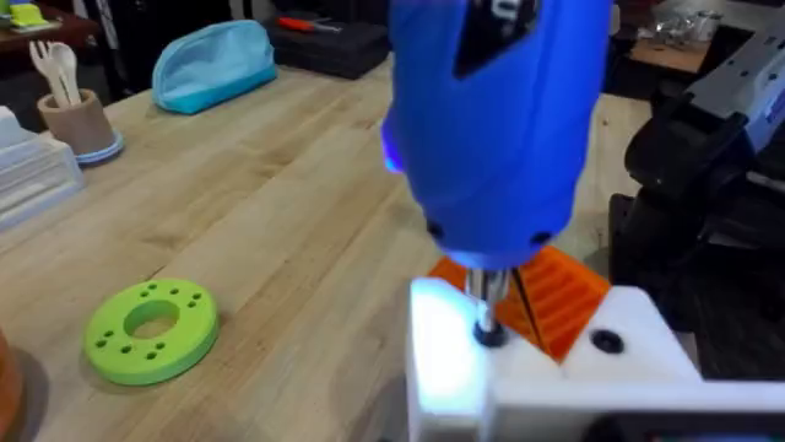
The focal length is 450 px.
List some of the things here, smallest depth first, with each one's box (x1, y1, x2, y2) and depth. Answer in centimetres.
- green ring: [83, 279, 218, 386], 30.1 cm
- wooden fork: [29, 42, 70, 108], 49.8 cm
- brown cup: [38, 90, 115, 155], 50.0 cm
- white coaster: [75, 130, 124, 165], 51.2 cm
- blue pouch: [152, 20, 276, 114], 65.5 cm
- black case: [265, 18, 390, 80], 76.8 cm
- orange pliers: [277, 17, 342, 33], 81.0 cm

